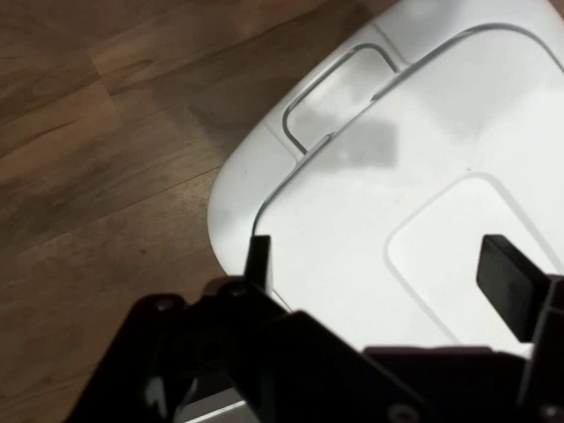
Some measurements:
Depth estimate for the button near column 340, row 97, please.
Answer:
31 centimetres.
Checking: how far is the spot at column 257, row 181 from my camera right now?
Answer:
32 centimetres.
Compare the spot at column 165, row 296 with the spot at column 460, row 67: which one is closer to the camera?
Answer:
The spot at column 165, row 296.
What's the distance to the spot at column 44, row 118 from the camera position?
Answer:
93 centimetres.
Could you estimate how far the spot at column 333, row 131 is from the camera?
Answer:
31 centimetres.
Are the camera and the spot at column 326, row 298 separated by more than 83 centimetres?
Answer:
No.
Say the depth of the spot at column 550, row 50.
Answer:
30 centimetres.
